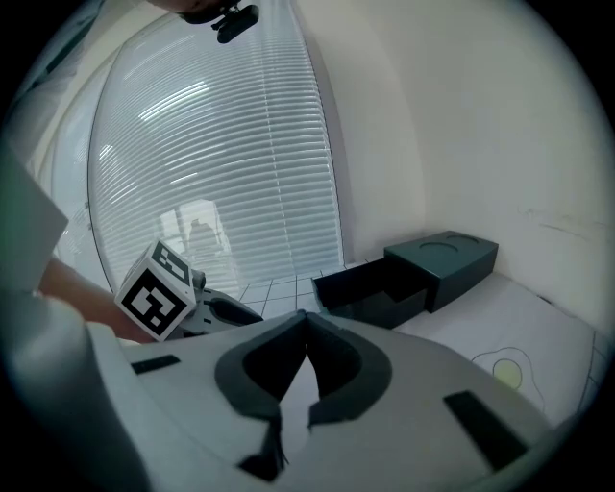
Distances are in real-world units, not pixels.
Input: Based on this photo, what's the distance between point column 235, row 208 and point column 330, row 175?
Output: 279 millimeters
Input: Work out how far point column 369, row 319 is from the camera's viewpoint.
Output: 160 millimeters
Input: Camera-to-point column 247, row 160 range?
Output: 350 millimeters
